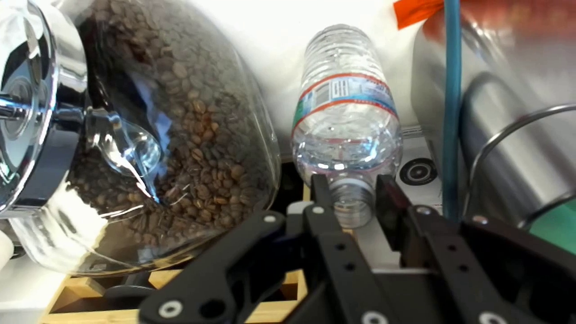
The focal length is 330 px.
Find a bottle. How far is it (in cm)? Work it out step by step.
Position in the image: (347, 132)
Edges: (292, 141), (395, 111)
Size in the image = sqrt((395 - 292)^2 + (141 - 111)^2) = 107 px
Real size: about 6.3 cm
Distance = focal length * real size / size in the image = 330 * 6.3 / 107 = 19.4 cm
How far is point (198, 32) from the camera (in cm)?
25.1
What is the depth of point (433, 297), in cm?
8.6
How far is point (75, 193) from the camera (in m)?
0.20
